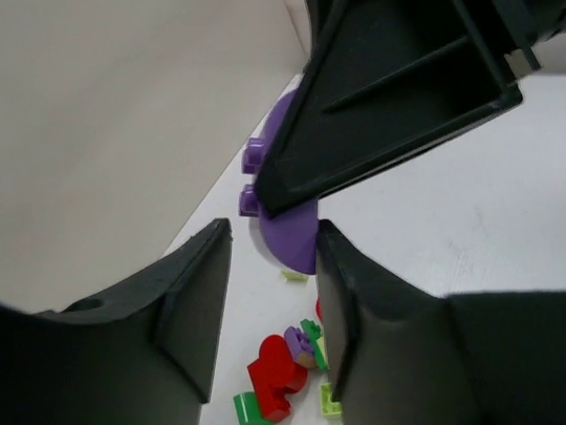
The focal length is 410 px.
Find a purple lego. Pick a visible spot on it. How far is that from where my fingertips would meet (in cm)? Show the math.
Where the fingertips would meet: at (268, 226), depth ≈ 14.9 cm
Purple lego: at (297, 339), depth ≈ 45.7 cm
Ahead = object depth - fingertip depth = 45.7 - 14.9 = 30.8 cm
Right of the fingertips ≈ 2.0 cm
Down from the fingertips ≈ 15.9 cm
Distance = sqrt(ahead^2 + right^2 + down^2) = sqrt(30.8^2 + 2.0^2 + 15.9^2) = 34.7 cm
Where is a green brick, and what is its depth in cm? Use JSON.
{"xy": [245, 402], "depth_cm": 44.8}
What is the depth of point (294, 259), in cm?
13.1
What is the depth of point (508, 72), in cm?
12.3
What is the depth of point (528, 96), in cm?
64.5
